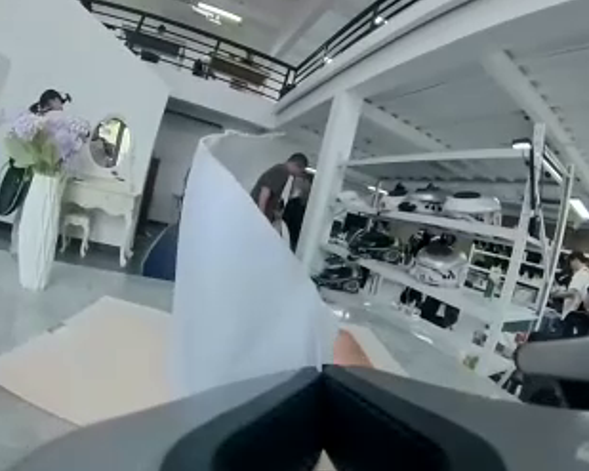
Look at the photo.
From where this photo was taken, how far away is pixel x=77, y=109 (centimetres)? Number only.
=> 263.7
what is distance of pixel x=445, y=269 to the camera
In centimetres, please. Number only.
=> 171.7
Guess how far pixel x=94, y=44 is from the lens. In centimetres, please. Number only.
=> 259.1
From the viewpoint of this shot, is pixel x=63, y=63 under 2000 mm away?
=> no
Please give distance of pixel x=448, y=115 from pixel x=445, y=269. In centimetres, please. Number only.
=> 242.9
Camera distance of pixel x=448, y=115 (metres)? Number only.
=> 3.139
